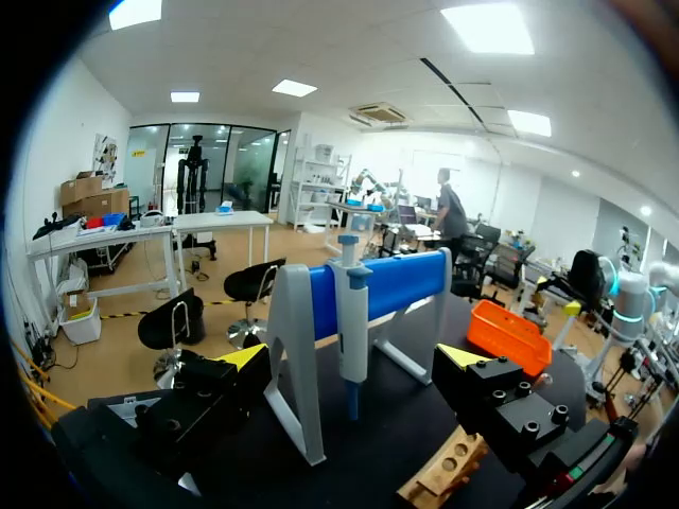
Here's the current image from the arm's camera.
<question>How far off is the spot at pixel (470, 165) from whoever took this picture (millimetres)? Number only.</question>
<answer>4557</answer>
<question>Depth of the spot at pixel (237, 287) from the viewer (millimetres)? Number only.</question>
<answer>1208</answer>
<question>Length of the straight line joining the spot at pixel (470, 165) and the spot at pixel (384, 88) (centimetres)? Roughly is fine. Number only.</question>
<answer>324</answer>
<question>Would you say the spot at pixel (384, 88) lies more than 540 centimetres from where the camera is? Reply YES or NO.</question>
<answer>NO</answer>
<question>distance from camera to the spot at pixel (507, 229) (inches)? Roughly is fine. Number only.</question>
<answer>161</answer>
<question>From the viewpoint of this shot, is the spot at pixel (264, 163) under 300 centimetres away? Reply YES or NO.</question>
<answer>NO</answer>
